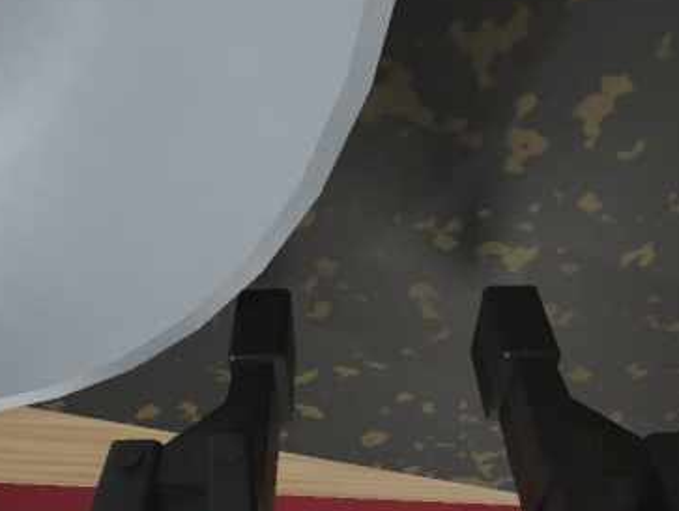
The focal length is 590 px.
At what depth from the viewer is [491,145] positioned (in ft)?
0.365

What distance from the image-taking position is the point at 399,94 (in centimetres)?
10.4

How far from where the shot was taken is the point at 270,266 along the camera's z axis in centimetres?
13.0

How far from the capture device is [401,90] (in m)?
0.104

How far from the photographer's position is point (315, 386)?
15.9 cm

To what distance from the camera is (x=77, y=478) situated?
0.188 meters

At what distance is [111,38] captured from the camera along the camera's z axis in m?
0.088
